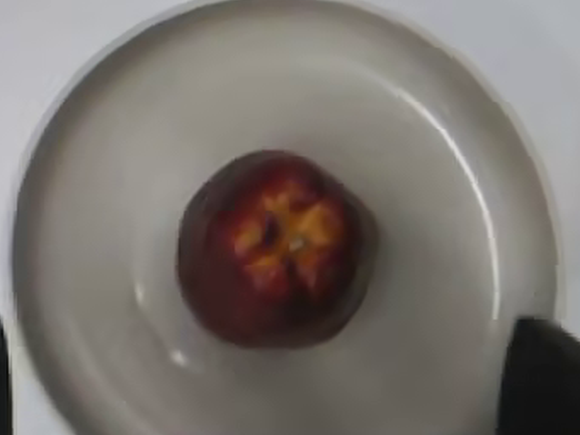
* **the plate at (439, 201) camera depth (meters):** 0.345
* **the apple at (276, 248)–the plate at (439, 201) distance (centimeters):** 10.0
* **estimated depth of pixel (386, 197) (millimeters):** 348
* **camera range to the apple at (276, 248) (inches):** 10.7
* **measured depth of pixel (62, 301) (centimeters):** 32.3
